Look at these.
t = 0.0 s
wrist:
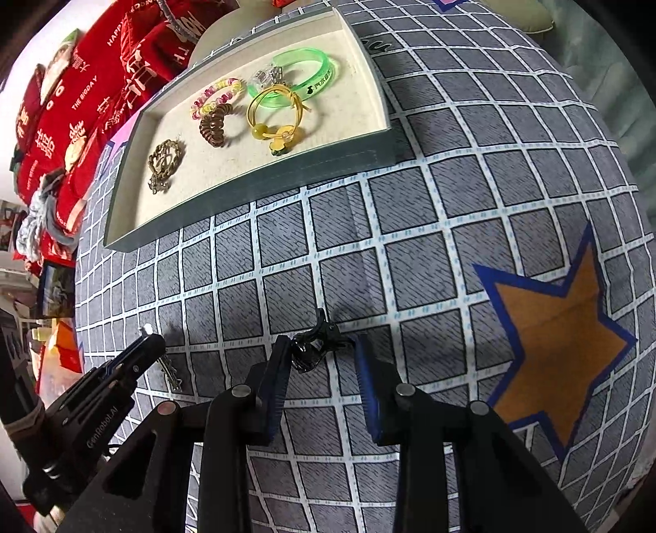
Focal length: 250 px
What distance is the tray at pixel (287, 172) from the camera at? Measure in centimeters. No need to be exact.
14 cm

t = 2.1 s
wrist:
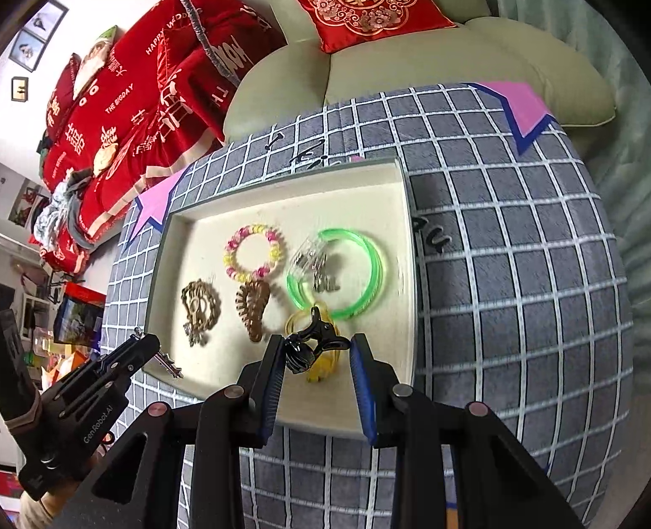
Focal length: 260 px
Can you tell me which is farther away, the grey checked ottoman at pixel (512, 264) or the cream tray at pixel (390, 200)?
the cream tray

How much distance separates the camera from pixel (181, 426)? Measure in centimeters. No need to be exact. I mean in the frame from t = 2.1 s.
6 cm

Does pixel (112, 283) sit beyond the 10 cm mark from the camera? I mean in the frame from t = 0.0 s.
yes

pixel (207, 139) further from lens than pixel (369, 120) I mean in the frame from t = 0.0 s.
yes

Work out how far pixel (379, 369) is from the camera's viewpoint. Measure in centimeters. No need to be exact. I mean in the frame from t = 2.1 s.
9 cm

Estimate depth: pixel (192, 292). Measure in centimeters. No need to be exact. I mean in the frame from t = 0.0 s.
18 cm

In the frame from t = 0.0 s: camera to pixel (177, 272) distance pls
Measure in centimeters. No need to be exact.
19 cm

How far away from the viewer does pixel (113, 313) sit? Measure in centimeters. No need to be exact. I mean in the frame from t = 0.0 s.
23 cm

